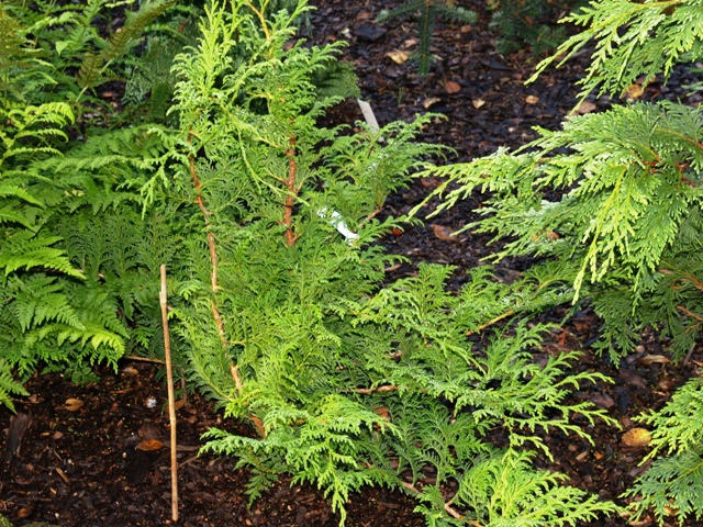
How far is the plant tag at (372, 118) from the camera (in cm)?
571.5
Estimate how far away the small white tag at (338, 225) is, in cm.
335.2
